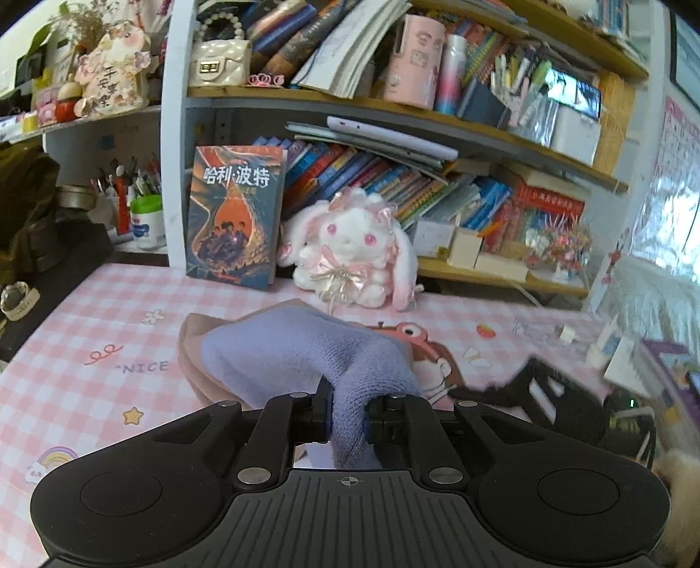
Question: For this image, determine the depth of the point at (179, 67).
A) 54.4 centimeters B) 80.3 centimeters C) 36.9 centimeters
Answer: C

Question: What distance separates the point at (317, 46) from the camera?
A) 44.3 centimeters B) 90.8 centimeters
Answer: A

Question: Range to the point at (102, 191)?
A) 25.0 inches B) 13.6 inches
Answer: A

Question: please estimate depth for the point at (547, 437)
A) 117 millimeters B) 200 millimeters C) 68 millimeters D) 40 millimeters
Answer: C

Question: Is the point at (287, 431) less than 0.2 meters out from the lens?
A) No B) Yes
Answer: B

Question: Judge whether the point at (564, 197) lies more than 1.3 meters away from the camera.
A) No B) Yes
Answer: A

